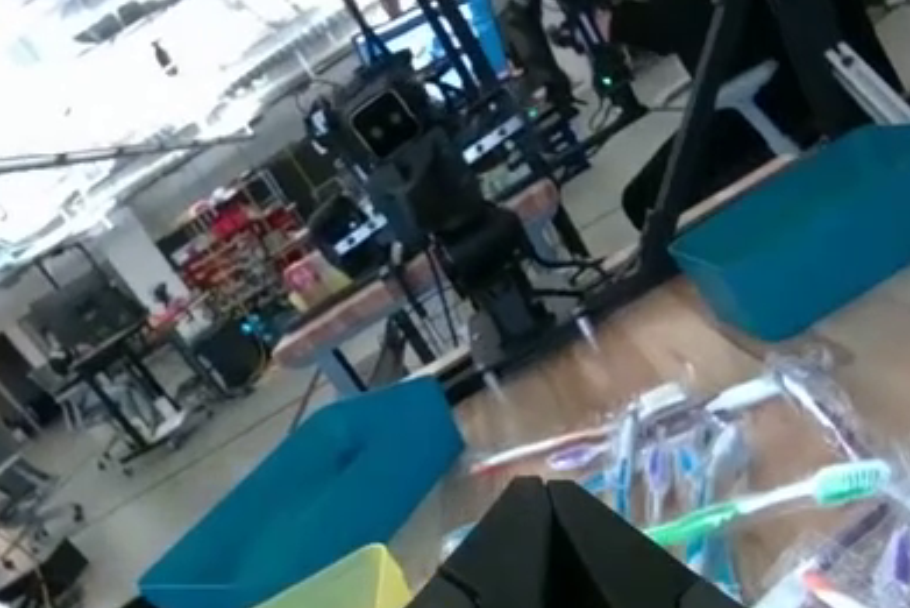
fingertips to the green toothbrush @ (850, 481) along approach axis (centimetres): 21
